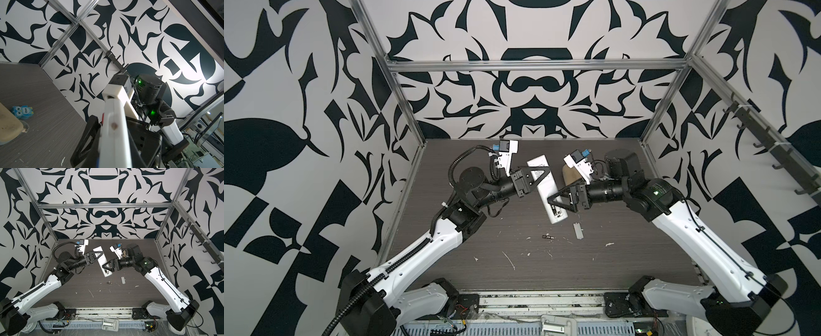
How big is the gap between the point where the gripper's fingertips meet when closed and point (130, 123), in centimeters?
8.0

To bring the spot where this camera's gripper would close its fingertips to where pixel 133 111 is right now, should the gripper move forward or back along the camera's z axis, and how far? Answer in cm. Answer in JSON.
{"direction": "forward", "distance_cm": 7.6}

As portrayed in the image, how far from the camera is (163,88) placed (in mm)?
231

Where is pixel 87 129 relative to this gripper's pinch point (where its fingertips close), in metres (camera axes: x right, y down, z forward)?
(-0.044, 0.033, 0.083)

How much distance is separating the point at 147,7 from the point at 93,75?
586 millimetres

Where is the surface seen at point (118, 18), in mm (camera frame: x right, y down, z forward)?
(45, -436, 653)

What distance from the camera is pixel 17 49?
21.22 inches

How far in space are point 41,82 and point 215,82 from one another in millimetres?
1148

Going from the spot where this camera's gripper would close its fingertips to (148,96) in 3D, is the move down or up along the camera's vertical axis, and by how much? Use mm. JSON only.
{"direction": "up", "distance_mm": 21}

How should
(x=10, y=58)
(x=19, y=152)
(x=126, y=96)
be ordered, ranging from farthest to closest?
(x=10, y=58), (x=19, y=152), (x=126, y=96)

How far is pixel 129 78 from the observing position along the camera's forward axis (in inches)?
5.79

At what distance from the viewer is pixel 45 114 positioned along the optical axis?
49.9 centimetres

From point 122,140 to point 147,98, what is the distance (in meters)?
0.166

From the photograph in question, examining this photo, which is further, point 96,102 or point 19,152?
point 96,102

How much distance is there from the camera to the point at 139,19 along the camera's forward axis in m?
0.635

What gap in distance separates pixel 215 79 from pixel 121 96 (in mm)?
828

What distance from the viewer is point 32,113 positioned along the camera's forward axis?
0.433 meters

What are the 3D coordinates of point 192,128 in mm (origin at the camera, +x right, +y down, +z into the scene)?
(550, 284, 649)

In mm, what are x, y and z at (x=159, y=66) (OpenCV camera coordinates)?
(330, -118, 653)

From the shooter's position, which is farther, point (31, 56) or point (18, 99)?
point (31, 56)

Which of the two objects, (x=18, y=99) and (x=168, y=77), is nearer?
(x=18, y=99)

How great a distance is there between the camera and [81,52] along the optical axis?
71.5 cm

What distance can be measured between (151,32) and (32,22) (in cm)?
71.0

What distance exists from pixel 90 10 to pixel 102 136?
81.8cm

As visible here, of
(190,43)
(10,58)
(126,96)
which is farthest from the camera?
(190,43)

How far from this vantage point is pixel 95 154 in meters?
0.069

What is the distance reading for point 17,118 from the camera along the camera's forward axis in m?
0.354
